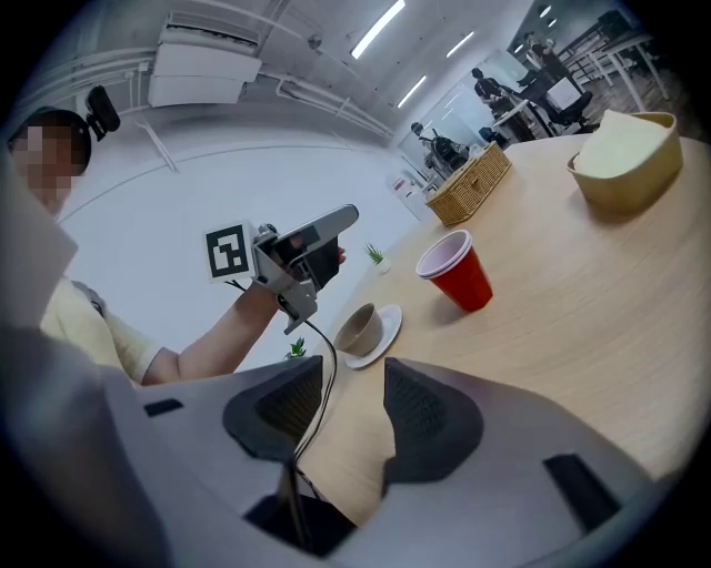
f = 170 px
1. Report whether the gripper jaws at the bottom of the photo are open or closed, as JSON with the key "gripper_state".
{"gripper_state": "open"}
2. 0.47 meters — is point (263, 293) closer than that to the camera? (Y/N)
Y.
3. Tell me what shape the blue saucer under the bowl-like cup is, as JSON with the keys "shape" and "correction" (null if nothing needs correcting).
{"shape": "round", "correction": "The saucer is white, not blue."}
4. What's the distance from my viewpoint to point (348, 244)?
1.14 meters.
5. Depth to point (373, 144), please.
3.91 meters.
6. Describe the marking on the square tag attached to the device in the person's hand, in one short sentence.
It has a black-and-white blocky pattern like a fiducial marker.
7. The white saucer at (389, 333) and the tan cup at (357, 325): how much farther off is the second one?
0.07 meters.
